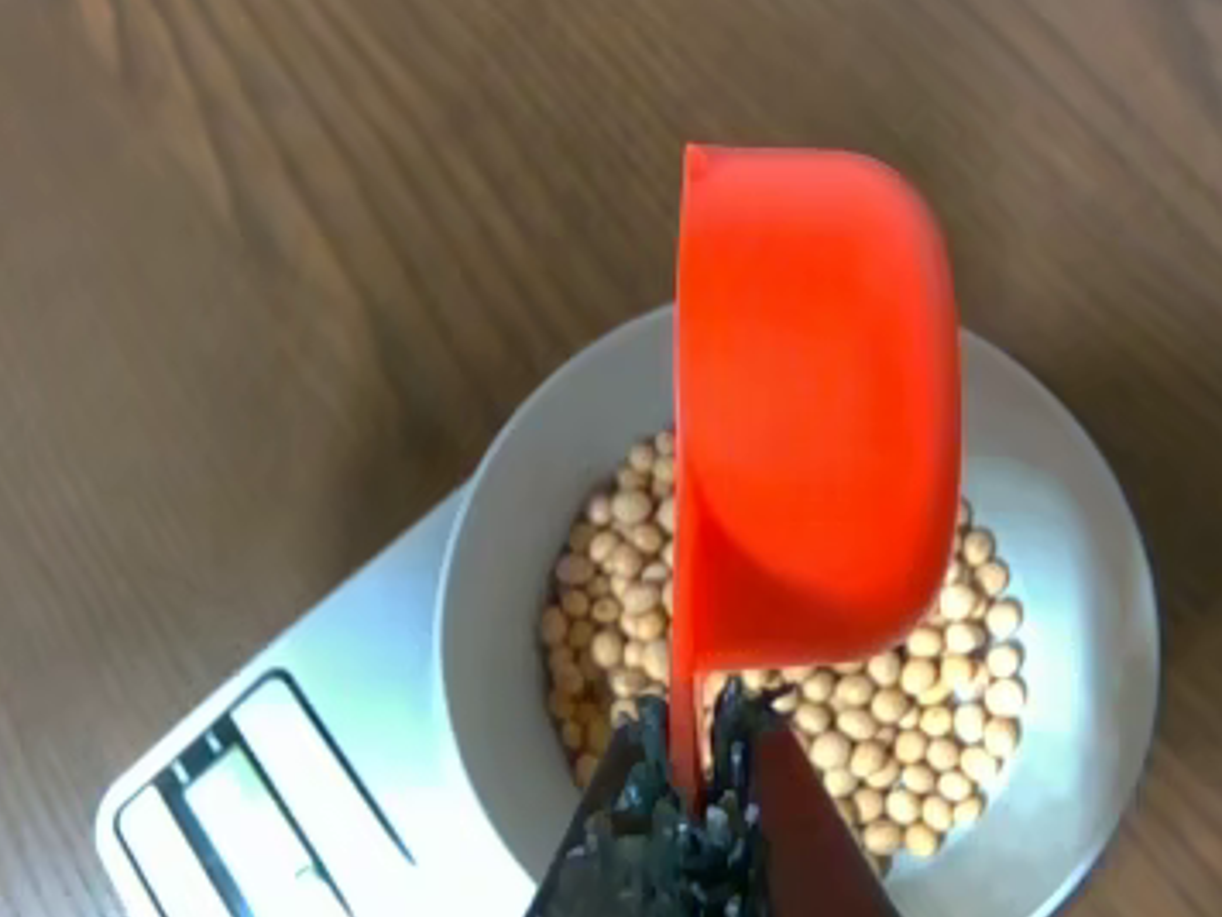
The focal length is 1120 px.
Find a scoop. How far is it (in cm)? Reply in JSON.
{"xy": [811, 334], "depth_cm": 10.2}
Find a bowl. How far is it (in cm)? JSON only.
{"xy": [990, 884], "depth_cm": 18.2}
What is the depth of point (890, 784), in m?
0.211
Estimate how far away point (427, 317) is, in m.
0.309
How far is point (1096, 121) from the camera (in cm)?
30.4
